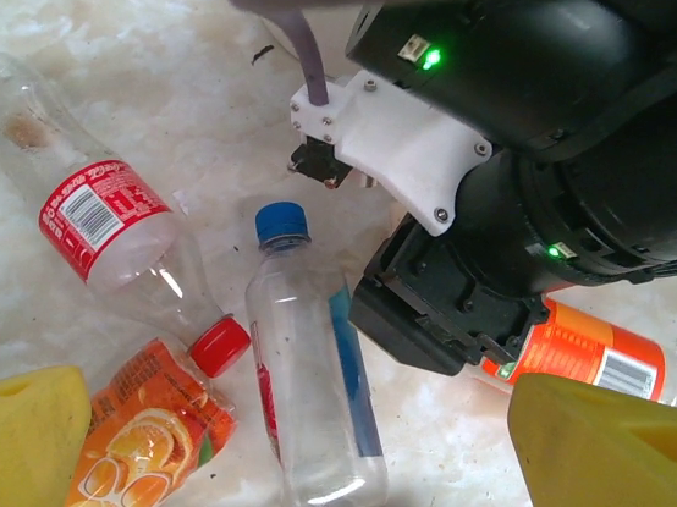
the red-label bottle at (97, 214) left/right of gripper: left
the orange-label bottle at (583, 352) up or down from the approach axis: down
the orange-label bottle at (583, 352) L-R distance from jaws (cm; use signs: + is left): -14
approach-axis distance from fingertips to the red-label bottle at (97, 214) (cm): 15
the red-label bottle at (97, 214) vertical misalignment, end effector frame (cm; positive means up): -4
